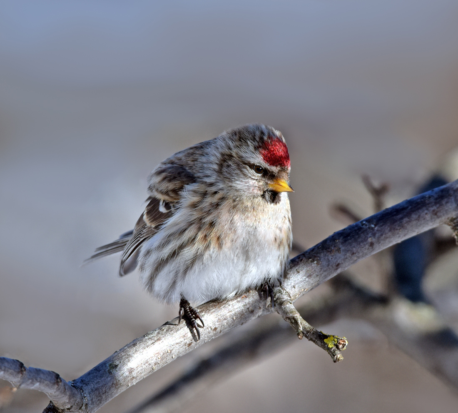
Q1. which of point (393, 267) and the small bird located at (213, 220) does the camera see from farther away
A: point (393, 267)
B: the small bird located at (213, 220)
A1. A: point (393, 267)

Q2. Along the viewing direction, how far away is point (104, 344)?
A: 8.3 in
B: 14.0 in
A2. B: 14.0 in

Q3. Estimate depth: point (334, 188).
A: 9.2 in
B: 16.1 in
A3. B: 16.1 in

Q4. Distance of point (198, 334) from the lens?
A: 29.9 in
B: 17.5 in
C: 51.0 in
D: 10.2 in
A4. D: 10.2 in

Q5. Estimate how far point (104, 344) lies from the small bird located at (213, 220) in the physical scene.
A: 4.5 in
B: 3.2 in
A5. A: 4.5 in

